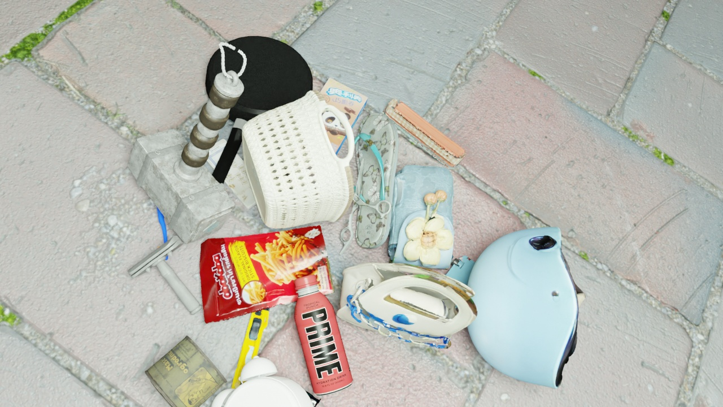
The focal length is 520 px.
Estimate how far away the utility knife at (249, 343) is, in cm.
80.5
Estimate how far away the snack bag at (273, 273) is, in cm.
84.7
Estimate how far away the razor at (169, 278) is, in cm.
80.6
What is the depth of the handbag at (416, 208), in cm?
90.3
